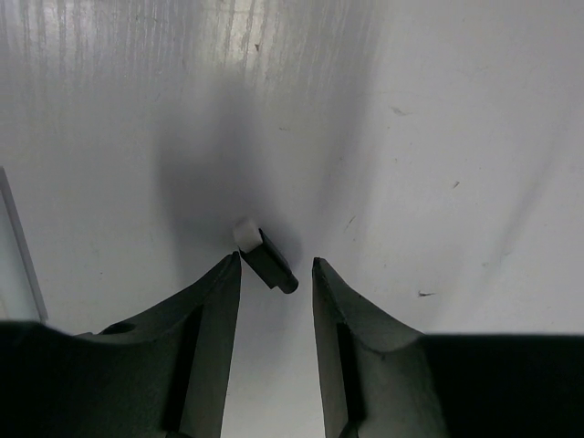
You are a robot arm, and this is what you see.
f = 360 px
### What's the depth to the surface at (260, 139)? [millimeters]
Approximately 136 mm.

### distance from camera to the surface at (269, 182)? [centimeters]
That's 14.6 cm.

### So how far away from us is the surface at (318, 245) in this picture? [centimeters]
The depth is 16.9 cm.

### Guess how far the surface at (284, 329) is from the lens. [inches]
7.5 in.

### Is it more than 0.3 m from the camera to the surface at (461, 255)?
Nope

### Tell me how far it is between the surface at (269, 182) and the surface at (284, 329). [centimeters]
My estimate is 8.6 cm.

